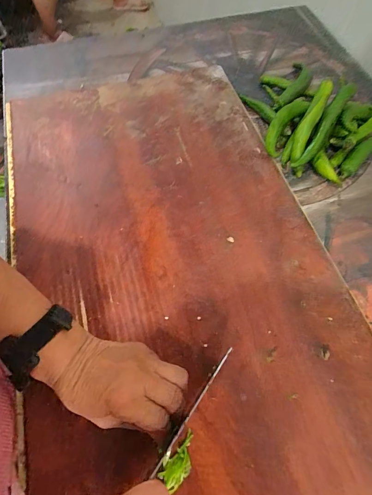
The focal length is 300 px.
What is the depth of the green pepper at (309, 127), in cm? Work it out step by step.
Edge pixels: (330, 80), (289, 162)
Actual span: about 14.5 cm
Span in pixels = sqrt((330 - 289)^2 + (162 - 80)^2) = 92 px
Depth = focal length * actual span / span in pixels = 300 * 14.5 / 92 = 47.3 cm
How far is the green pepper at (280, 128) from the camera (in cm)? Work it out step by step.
Edge pixels: (301, 97), (267, 153)
Actual span: about 10.7 cm
Span in pixels = sqrt((301 - 267)^2 + (153 - 97)^2) = 66 px
Depth = focal length * actual span / span in pixels = 300 * 10.7 / 66 = 48.6 cm
